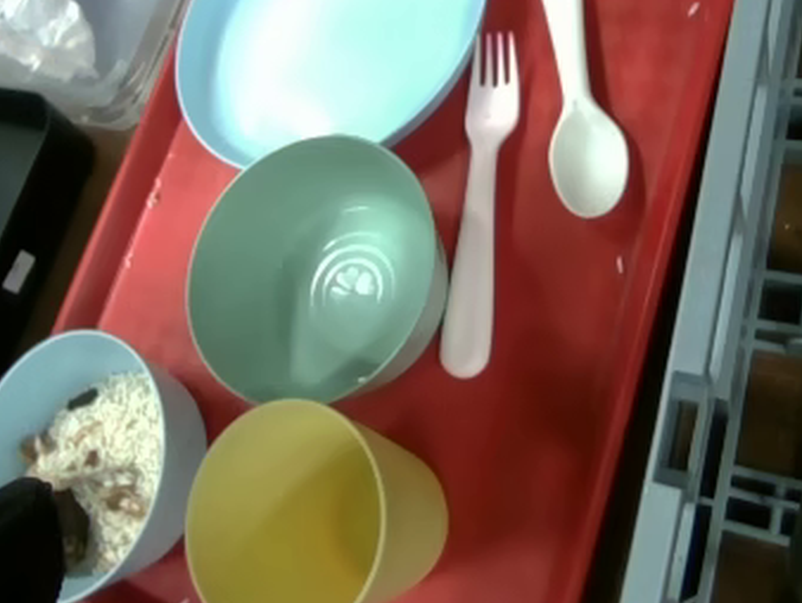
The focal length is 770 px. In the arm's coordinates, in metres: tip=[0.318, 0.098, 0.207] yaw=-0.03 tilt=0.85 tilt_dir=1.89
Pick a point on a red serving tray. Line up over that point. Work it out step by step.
Red serving tray: pixel (516, 430)
Going straight down, the gripper lands at: (637, 524)
Error right in the image ≈ -0.046 m
Error up in the image ≈ 0.036 m
Image right, in the arm's axes = (cos(yaw), sin(yaw)) = (cos(-0.03), sin(-0.03)) = (1.000, -0.030)
Image up, in the arm's axes = (-sin(yaw), cos(yaw)) = (0.030, 1.000)
Move = error right * image right + error up * image up = -0.046 * (1.000, -0.030) + 0.036 * (0.030, 1.000) = (-0.045, 0.037) m
Goal = tip + move = (0.318, 0.098) + (-0.045, 0.037) = (0.273, 0.135) m
Distance to move = sqrt((-0.045)^2 + 0.037^2) = 0.058 m
Lined up to begin with (within 0.02 m)? 0.058 >= 0.02, so no
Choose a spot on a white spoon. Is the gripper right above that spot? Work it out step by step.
White spoon: pixel (589, 153)
Going straight down, the gripper lands at: (637, 524)
Error right in the image ≈ -0.007 m
Error up in the image ≈ 0.151 m
Image right, in the arm's axes = (cos(yaw), sin(yaw)) = (cos(-0.03), sin(-0.03)) = (1.000, -0.030)
Image up, in the arm's axes = (-sin(yaw), cos(yaw)) = (0.030, 1.000)
Move = error right * image right + error up * image up = -0.007 * (1.000, -0.030) + 0.151 * (0.030, 1.000) = (-0.002, 0.151) m
Goal = tip + move = (0.318, 0.098) + (-0.002, 0.151) = (0.316, 0.249) m
Distance to move = sqrt((-0.002)^2 + 0.151^2) = 0.151 m
Lined up (within 0.02 m)? 0.151 >= 0.02, so no
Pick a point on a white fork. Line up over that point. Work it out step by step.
White fork: pixel (494, 58)
Going straight down, the gripper lands at: (637, 524)
Error right in the image ≈ -0.049 m
Error up in the image ≈ 0.211 m
Image right, in the arm's axes = (cos(yaw), sin(yaw)) = (cos(-0.03), sin(-0.03)) = (1.000, -0.030)
Image up, in the arm's axes = (-sin(yaw), cos(yaw)) = (0.030, 1.000)
Move = error right * image right + error up * image up = -0.049 * (1.000, -0.030) + 0.211 * (0.030, 1.000) = (-0.043, 0.212) m
Goal = tip + move = (0.318, 0.098) + (-0.043, 0.212) = (0.275, 0.310) m
Distance to move = sqrt((-0.043)^2 + 0.212^2) = 0.216 m
Lined up to begin with (within 0.02 m)? 0.216 >= 0.02, so no
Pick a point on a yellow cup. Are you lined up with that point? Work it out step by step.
Yellow cup: pixel (316, 511)
Going straight down, the gripper lands at: (637, 524)
Error right in the image ≈ -0.123 m
Error up in the image ≈ 0.004 m
Image right, in the arm's axes = (cos(yaw), sin(yaw)) = (cos(-0.03), sin(-0.03)) = (1.000, -0.030)
Image up, in the arm's axes = (-sin(yaw), cos(yaw)) = (0.030, 1.000)
Move = error right * image right + error up * image up = -0.123 * (1.000, -0.030) + 0.004 * (0.030, 1.000) = (-0.123, 0.008) m
Goal = tip + move = (0.318, 0.098) + (-0.123, 0.008) = (0.195, 0.106) m
Distance to move = sqrt((-0.123)^2 + 0.008^2) = 0.123 m
Lined up (within 0.02 m)? 0.123 >= 0.02, so no
